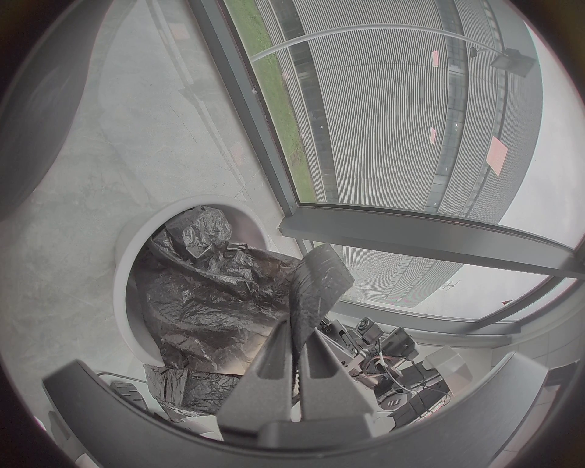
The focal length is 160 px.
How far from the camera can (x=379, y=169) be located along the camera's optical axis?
1.595 ft

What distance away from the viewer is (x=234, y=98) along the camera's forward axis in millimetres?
370

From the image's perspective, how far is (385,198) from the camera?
1.860ft

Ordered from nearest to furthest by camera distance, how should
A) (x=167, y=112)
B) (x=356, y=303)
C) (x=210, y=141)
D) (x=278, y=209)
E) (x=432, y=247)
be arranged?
(x=167, y=112)
(x=210, y=141)
(x=432, y=247)
(x=278, y=209)
(x=356, y=303)

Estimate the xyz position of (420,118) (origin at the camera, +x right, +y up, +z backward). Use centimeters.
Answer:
(35.9, 32.7, -30.4)

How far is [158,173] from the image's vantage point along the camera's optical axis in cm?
26.2

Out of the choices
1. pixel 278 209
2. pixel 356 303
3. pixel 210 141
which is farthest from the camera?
pixel 356 303

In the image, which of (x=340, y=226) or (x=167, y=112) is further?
(x=340, y=226)

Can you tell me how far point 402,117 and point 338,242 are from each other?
1.609ft

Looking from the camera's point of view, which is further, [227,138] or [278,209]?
[278,209]

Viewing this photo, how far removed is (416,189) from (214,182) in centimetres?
67.5

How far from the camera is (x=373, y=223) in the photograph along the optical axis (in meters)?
0.582

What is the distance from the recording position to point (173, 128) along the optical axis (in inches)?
10.40

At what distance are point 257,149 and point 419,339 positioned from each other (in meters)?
2.544

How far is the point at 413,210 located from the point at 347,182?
0.301 metres

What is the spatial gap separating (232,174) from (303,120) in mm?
289

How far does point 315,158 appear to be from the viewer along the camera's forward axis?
21.66 inches

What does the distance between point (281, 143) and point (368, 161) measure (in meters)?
0.320

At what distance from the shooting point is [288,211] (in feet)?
2.372

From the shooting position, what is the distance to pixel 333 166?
0.551 meters

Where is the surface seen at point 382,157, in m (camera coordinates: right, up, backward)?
(0.299, 0.256, -0.450)

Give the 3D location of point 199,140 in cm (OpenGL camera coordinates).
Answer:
(-23.7, 24.0, -33.2)

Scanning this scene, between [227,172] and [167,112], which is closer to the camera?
[167,112]
